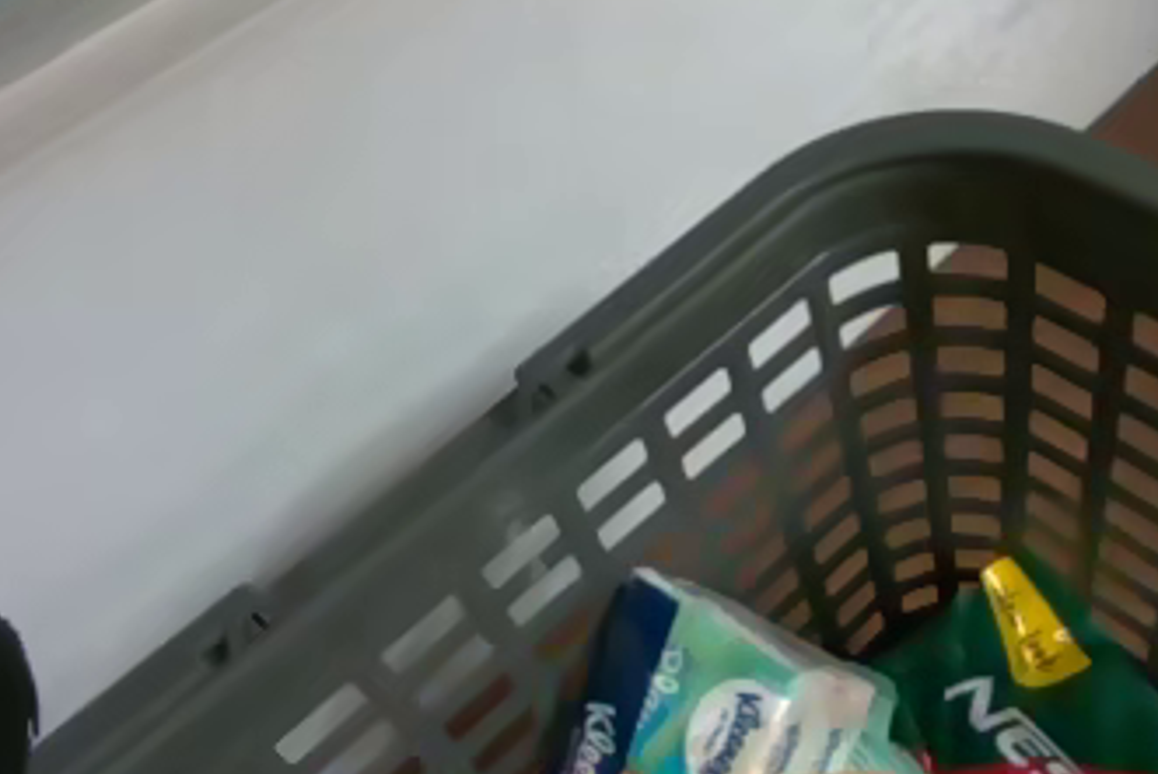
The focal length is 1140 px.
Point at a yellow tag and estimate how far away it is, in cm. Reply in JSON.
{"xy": [1037, 639], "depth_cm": 44.9}
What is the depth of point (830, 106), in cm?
56.7
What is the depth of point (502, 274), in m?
0.472
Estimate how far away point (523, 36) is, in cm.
42.8
